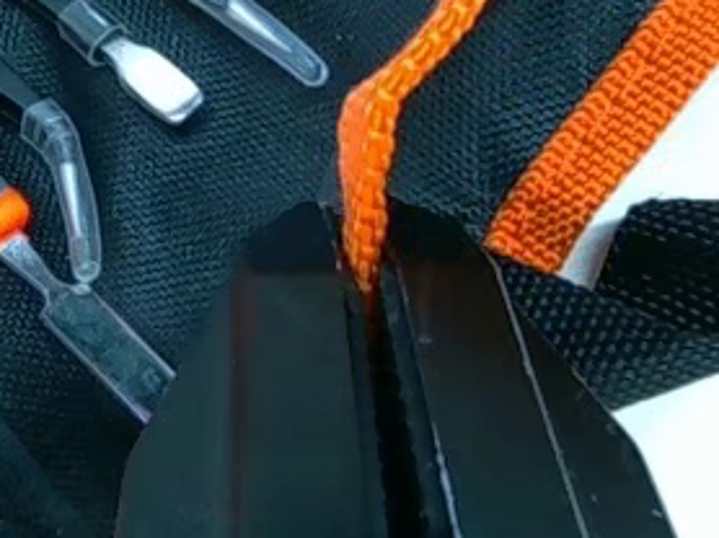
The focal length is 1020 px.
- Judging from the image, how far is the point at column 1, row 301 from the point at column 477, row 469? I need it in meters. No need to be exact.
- Around 0.08 meters, point to point.
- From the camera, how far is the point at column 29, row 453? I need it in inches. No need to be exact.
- Depth: 4 inches.
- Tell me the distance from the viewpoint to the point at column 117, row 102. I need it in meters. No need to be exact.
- Looks like 0.13 meters.
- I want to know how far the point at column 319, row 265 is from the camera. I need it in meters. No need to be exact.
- I'd estimate 0.08 meters.
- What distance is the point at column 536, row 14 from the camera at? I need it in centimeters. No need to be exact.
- I'd estimate 12 centimeters.
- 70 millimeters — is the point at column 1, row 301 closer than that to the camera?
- No.
